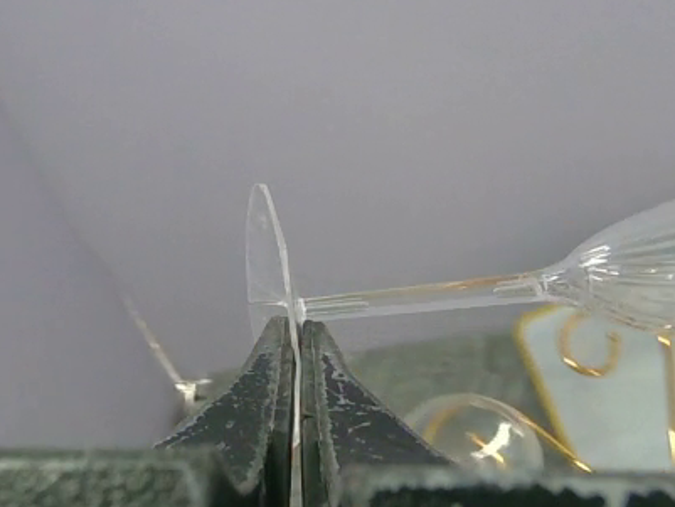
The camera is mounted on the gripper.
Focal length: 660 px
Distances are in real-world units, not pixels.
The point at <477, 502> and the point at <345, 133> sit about 22.9 inches from each other.
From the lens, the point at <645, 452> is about 23.9 inches away.
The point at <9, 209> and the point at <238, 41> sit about 9.2 inches from each other.
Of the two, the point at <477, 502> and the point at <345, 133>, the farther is the point at <345, 133>.
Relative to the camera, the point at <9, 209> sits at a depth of 20.9 inches.
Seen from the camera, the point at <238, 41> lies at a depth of 20.9 inches.
